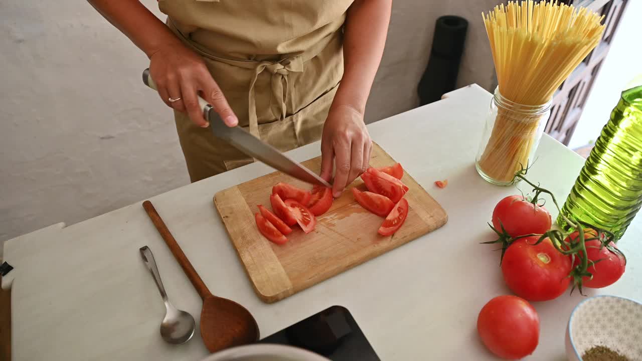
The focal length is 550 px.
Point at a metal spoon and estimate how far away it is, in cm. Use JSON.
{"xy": [173, 317], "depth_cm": 73.3}
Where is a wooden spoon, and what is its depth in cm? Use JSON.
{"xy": [214, 308], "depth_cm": 71.9}
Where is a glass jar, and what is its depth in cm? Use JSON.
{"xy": [509, 138], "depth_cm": 85.6}
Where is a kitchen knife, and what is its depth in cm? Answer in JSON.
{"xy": [250, 143], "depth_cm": 80.7}
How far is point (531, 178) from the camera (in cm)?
92.9
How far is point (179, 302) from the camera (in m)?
0.763
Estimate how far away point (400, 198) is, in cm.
87.1
